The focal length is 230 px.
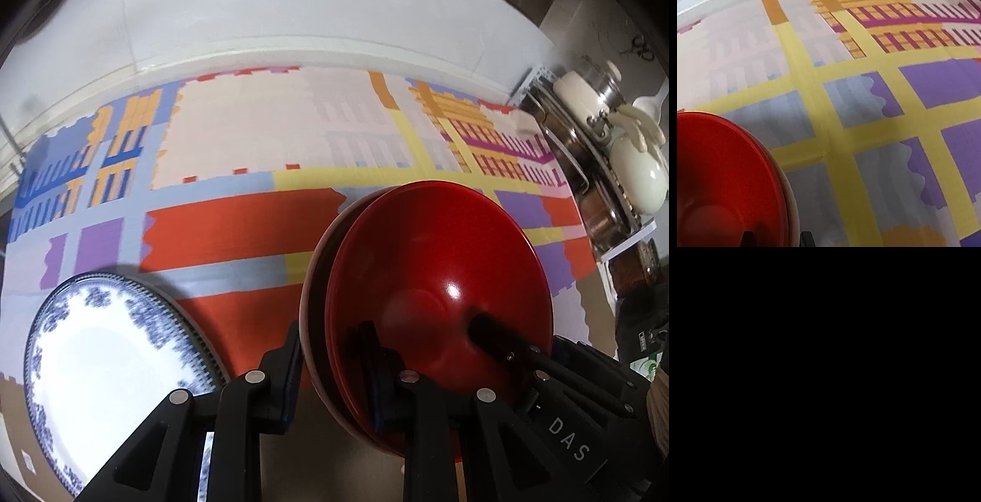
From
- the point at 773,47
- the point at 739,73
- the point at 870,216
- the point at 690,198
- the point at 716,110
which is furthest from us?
the point at 773,47

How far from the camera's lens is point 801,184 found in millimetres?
170

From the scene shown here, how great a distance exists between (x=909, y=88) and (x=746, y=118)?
0.531ft

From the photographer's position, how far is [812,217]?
156 millimetres

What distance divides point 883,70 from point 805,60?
0.273 ft

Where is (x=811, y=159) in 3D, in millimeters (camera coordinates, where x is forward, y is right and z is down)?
(182, -13, 29)

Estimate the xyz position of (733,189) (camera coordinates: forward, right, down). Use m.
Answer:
(0.124, -0.056, 0.038)

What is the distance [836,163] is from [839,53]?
0.440 feet

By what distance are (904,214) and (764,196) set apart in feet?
0.34

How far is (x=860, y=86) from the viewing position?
22.4 centimetres

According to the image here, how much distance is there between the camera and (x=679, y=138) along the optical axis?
11.2cm

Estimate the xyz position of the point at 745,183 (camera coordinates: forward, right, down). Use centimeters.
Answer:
(12.0, -4.6, 3.3)

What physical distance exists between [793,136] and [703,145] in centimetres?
8.8

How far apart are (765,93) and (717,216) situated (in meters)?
0.13

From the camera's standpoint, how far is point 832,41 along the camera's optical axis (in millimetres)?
268

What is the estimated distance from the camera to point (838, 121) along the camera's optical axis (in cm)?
20.2

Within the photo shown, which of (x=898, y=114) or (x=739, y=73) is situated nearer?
(x=898, y=114)

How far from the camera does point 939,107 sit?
0.689 feet

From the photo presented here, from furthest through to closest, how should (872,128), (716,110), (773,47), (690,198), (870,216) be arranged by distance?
1. (773,47)
2. (716,110)
3. (872,128)
4. (870,216)
5. (690,198)

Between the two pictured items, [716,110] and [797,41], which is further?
[797,41]

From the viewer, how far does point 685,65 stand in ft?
0.88

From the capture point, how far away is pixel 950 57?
253 mm

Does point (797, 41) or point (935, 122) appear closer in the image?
point (935, 122)
